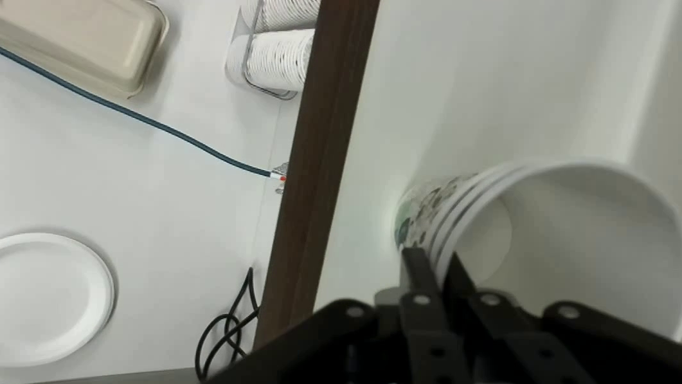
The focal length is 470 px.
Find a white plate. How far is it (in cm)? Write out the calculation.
Position in the image: (28, 306)
Endpoints: (29, 233), (29, 365)
Apparent size = 365 − 233 = 132 px
True size ≈ 22.2 cm
Depth = focal length × true size ÷ apparent size = 470 × 22.2 ÷ 132 = 79.0 cm
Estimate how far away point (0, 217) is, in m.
0.715
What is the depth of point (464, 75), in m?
0.281
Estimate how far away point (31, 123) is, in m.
0.708
